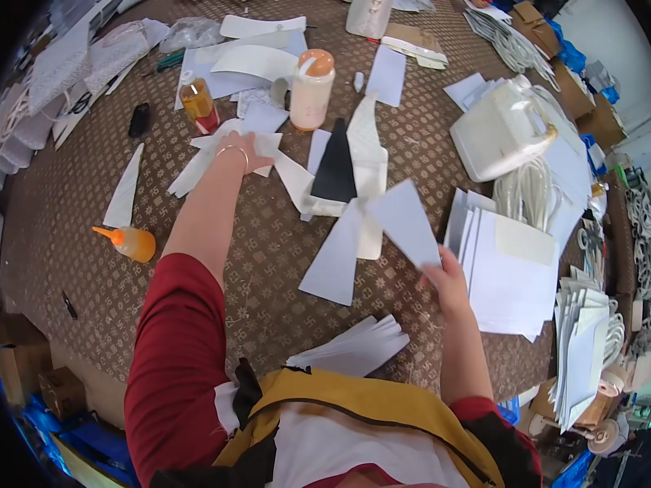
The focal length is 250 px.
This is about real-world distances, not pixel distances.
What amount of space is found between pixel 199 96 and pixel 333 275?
0.475 m

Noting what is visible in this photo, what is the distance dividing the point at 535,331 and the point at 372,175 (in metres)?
0.683

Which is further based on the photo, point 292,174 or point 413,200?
point 292,174

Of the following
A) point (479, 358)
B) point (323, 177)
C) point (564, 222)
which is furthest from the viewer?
point (564, 222)

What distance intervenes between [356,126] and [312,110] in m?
0.137

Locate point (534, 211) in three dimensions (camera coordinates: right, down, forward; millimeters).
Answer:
(612, -96, 541)

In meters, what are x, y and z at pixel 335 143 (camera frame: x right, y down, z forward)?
(0.020, -0.236, 0.554)

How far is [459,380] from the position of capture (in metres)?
0.328

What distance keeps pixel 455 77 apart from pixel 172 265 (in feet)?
3.282

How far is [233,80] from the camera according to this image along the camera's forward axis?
0.547 meters

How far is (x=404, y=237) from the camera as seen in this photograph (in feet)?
1.533

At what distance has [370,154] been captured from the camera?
1.837 ft

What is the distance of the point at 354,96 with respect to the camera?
1.940 ft

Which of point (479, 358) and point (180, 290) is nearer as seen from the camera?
point (180, 290)

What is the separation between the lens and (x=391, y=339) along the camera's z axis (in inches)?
18.36

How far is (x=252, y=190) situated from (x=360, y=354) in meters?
0.404

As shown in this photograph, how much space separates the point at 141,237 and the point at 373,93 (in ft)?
2.079

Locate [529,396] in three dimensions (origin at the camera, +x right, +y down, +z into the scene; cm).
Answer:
(146.3, 116.9, 111.8)

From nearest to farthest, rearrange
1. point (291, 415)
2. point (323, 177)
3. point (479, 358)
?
point (291, 415) → point (479, 358) → point (323, 177)

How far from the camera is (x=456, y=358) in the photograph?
0.348 m

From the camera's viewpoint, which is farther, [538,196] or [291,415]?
[538,196]

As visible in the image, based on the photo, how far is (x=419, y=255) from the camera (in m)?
0.446

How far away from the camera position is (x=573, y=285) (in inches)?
21.17
